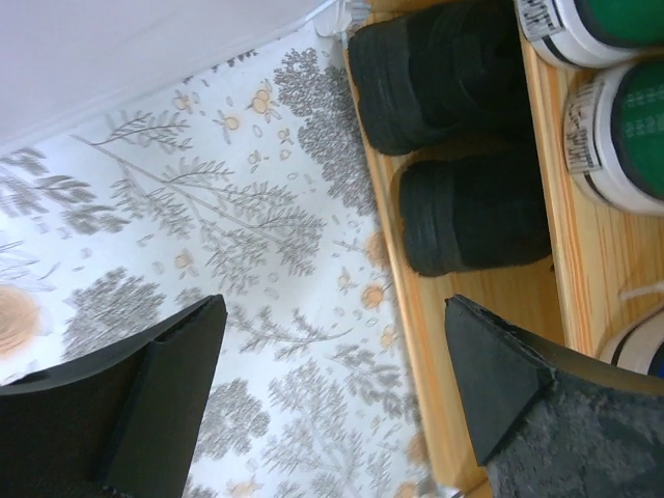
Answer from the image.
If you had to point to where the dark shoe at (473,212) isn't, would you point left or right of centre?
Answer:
left
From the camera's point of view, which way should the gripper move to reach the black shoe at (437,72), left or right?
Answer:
right
